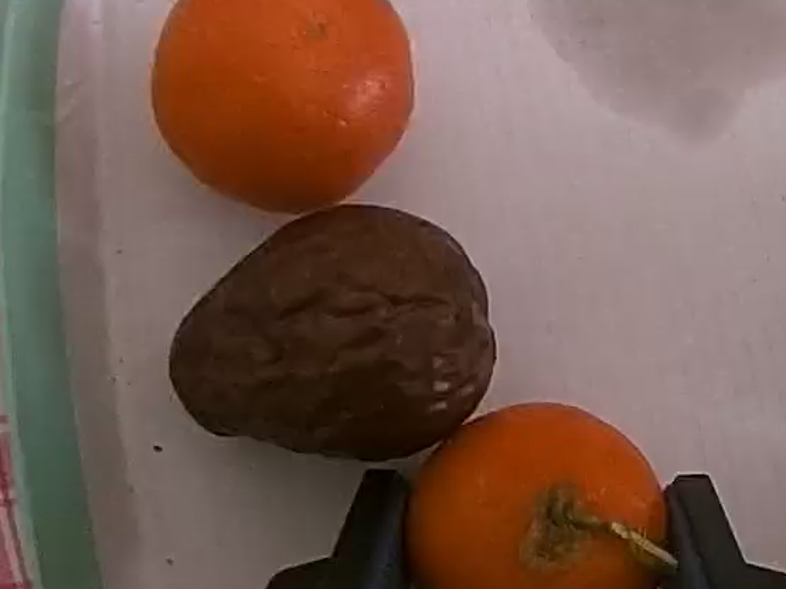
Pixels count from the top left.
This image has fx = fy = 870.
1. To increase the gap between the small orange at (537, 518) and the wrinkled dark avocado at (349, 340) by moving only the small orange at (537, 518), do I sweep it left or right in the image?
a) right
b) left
a)
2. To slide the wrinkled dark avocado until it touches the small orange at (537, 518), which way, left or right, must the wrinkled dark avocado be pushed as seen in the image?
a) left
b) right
b)
